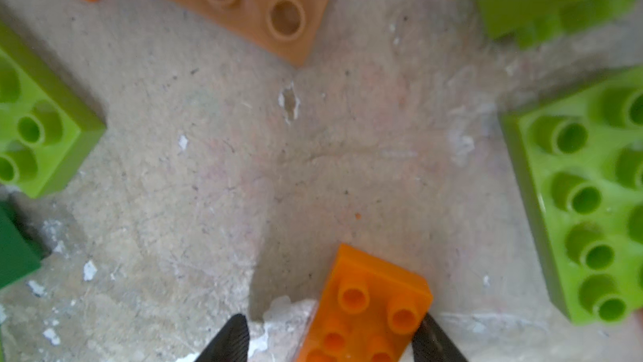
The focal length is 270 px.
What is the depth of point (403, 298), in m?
0.08
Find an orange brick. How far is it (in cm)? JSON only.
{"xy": [375, 298], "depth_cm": 8.4}
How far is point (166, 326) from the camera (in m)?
0.11
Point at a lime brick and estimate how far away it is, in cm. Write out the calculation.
Position in the image: (595, 167)
Endpoints: (578, 90), (637, 308)
Size in pixels = √((637 - 578)² + (308 - 90)²) = 226 px
Real size ≈ 6.4 cm
Depth = focal length × real size / size in pixels = 270 × 6.4 / 226 = 7.6 cm
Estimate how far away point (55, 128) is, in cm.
7.9
